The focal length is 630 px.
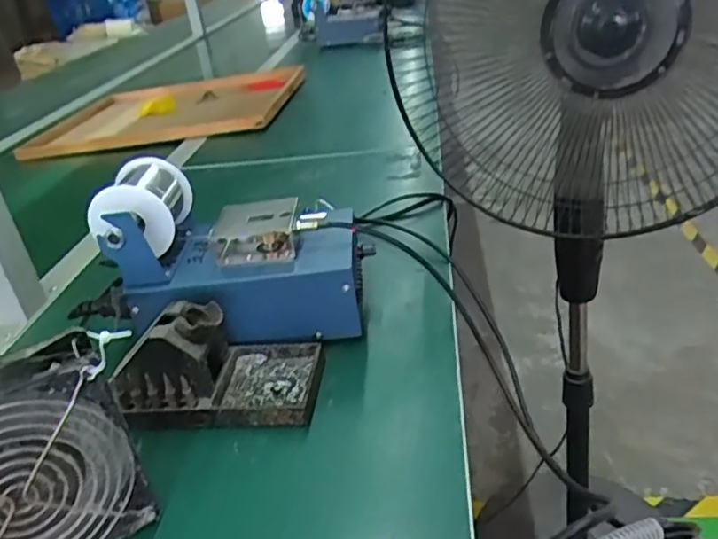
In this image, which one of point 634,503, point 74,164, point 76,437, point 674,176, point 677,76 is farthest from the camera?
point 634,503

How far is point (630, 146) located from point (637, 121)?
3.5 centimetres

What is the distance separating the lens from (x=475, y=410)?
57.46 inches

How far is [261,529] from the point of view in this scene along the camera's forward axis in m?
0.362

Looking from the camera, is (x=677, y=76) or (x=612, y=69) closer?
(x=677, y=76)

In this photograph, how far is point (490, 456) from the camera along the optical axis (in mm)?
1419

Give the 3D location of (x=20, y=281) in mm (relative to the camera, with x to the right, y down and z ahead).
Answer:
(-317, 11, 594)

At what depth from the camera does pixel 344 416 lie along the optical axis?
1.458 feet

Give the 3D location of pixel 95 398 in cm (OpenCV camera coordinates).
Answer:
(-13.8, 6.8, 33.1)

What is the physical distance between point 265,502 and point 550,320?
1.563 meters

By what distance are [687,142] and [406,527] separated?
0.517m

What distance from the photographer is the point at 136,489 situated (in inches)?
14.47

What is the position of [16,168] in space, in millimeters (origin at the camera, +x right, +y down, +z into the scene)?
(-595, -175, 1099)

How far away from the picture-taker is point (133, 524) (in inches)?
14.48

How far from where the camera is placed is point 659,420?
1407mm

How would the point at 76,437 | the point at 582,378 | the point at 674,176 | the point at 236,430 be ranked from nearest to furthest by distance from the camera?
the point at 76,437 → the point at 236,430 → the point at 674,176 → the point at 582,378

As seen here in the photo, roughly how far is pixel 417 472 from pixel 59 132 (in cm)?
153.4

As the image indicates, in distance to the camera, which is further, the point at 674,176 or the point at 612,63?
the point at 674,176

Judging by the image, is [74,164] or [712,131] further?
[74,164]

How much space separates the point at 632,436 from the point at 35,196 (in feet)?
4.069

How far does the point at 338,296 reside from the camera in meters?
0.488

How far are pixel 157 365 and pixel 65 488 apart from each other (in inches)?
4.40

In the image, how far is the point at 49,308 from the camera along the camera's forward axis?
653 mm
